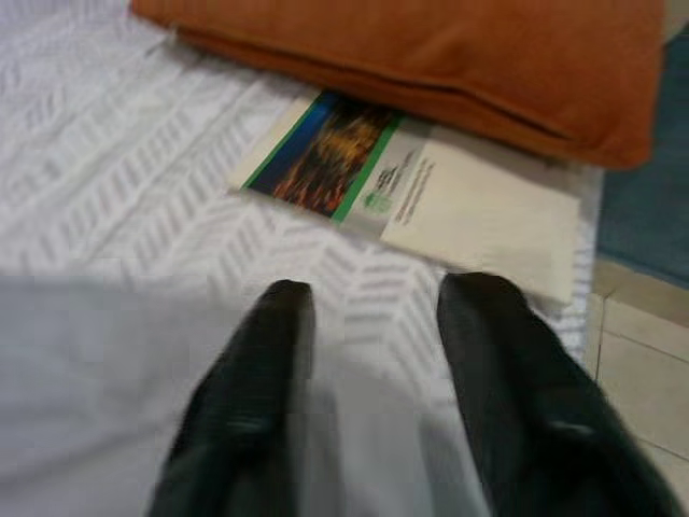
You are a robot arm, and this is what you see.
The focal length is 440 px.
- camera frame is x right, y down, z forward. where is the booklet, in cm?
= 8.6, -5.2, 36.6
